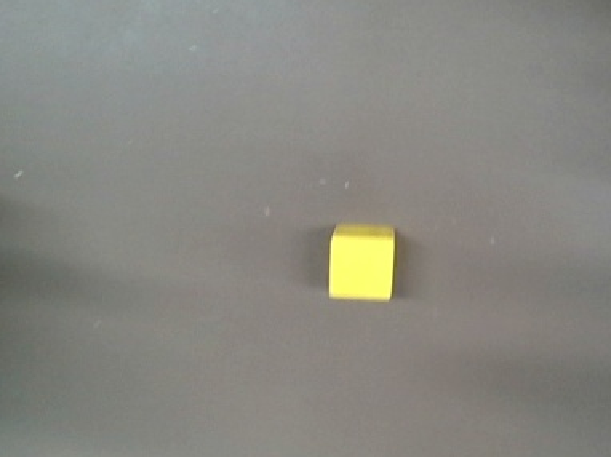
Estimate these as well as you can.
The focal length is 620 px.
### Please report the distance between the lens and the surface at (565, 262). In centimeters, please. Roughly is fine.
51

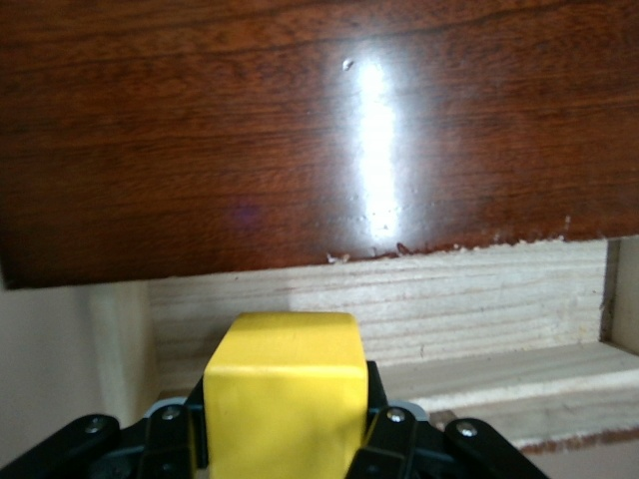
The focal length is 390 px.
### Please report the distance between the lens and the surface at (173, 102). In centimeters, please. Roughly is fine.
13

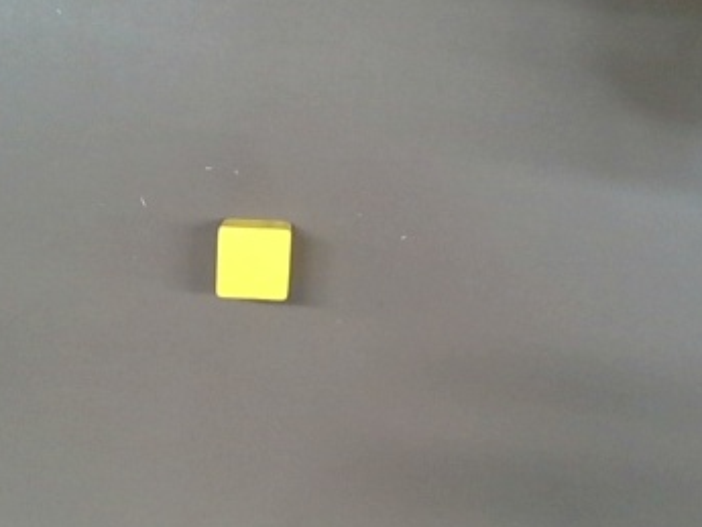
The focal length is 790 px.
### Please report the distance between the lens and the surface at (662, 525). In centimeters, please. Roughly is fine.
64

